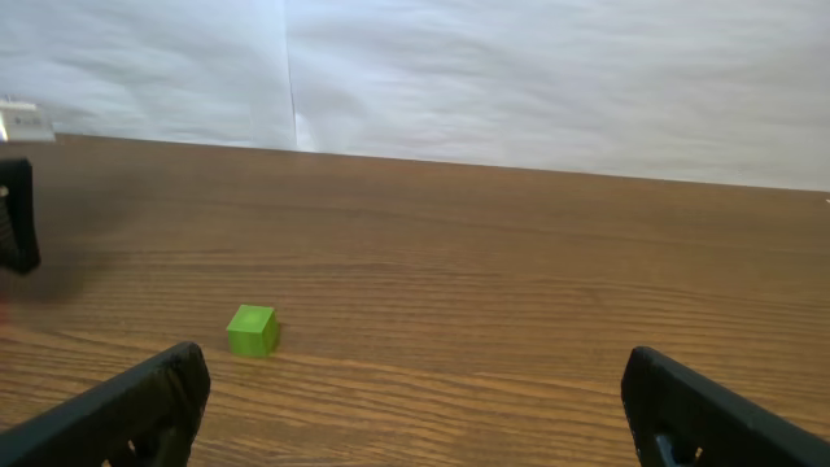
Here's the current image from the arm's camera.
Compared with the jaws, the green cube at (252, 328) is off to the left.
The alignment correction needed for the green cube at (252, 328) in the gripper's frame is 12 centimetres left and 13 centimetres down.
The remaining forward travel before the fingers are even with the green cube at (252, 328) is 16 centimetres.
